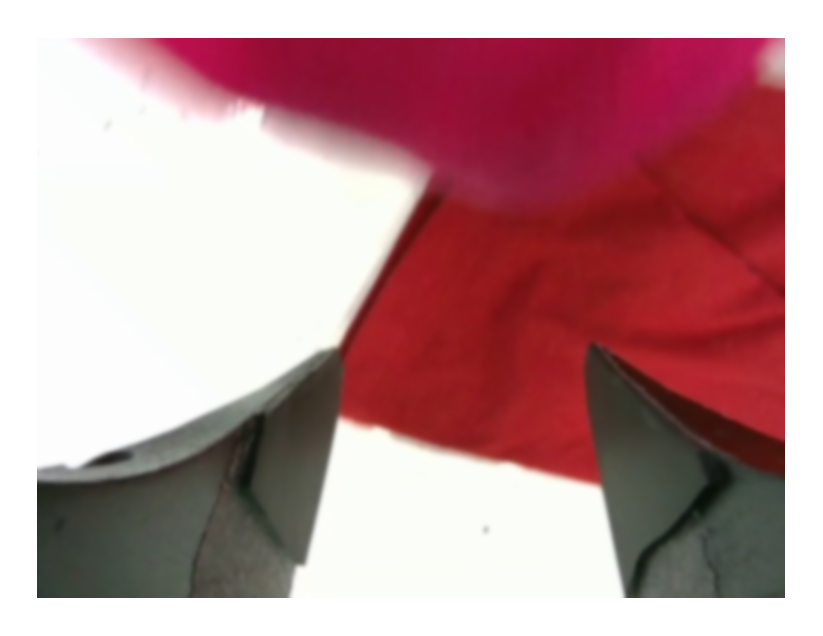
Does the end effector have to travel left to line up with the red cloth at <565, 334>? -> No.
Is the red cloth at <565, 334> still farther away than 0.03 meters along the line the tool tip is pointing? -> Yes.
